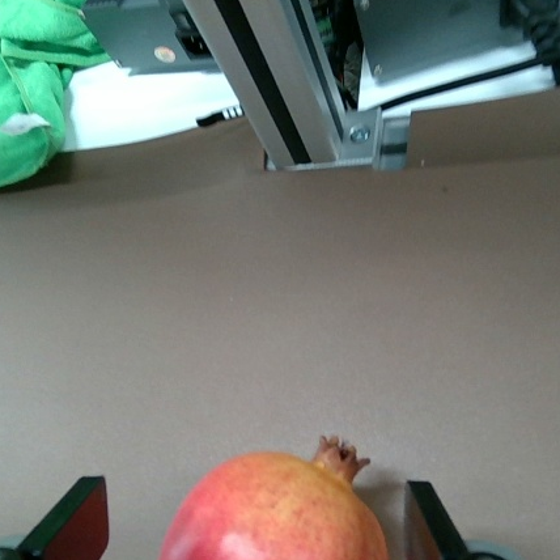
Operator: What is the distance that the fingertips are from the metal frame post near (291, 83)? No need to be exact.
Robot: 19 centimeters.
Operator: how far is the pomegranate near (271, 539) away from the gripper tips
No need to be exact.
Robot: 2 centimeters.
